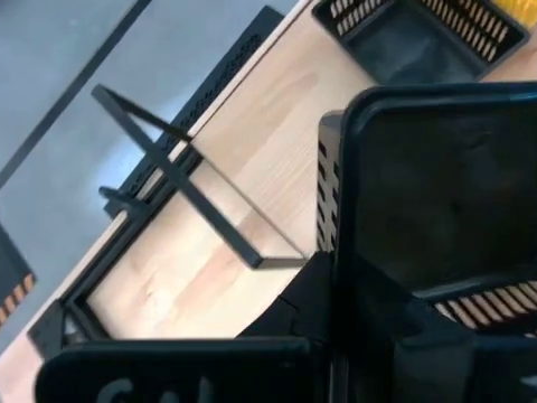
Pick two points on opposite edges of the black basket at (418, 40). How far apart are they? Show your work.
Physical span ≈ 16.6 cm
Edges: (338, 41), (525, 41)
Span in the image = 525 - 338 = 187 px
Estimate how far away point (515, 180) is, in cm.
17.0
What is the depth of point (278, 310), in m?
0.07
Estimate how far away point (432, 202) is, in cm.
15.9
